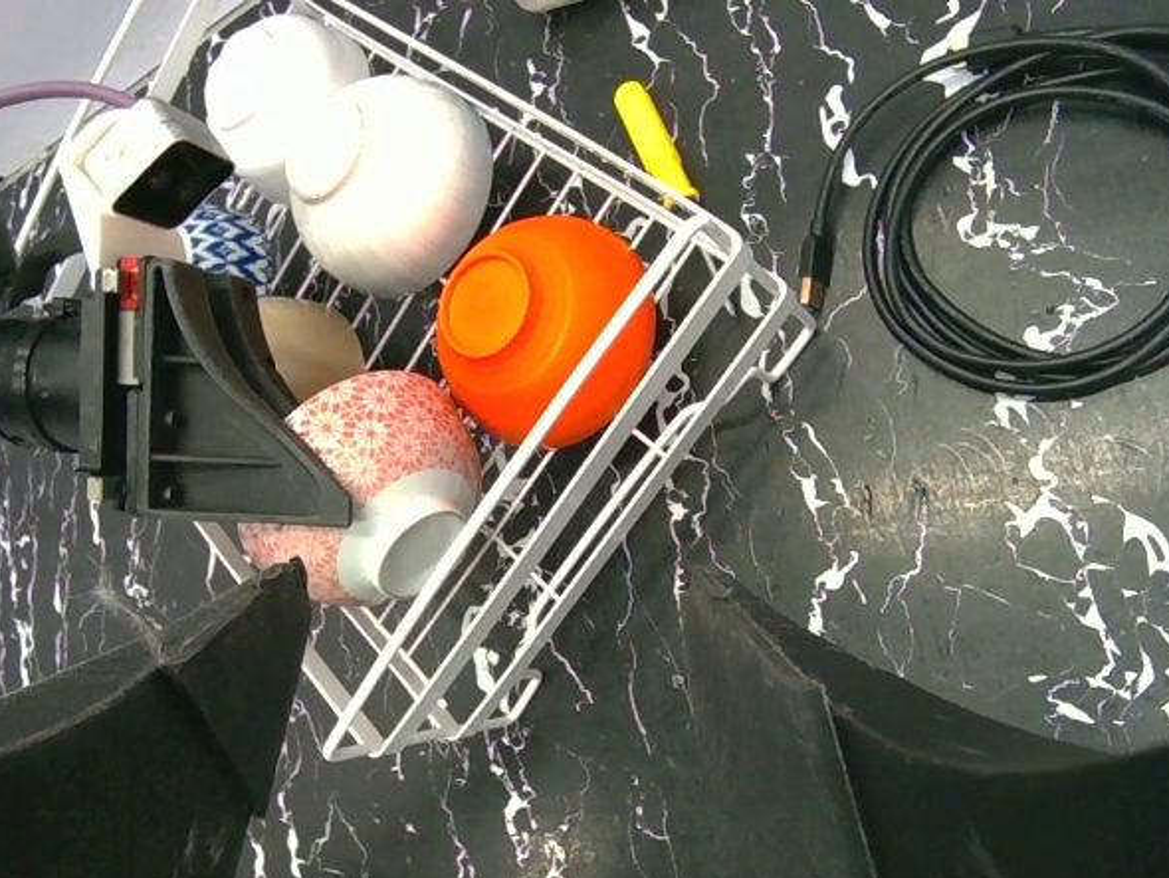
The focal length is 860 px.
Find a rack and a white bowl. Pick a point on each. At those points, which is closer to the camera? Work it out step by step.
Rack: pixel (518, 569), depth ≈ 34.3 cm
White bowl: pixel (389, 157), depth ≈ 41.9 cm
Compare the depths: 34.3 < 41.9
Answer: rack
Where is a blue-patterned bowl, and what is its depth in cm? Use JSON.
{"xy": [226, 238], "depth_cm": 52.5}
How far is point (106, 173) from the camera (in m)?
0.328
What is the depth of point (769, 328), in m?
0.354
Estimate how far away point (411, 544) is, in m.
0.356
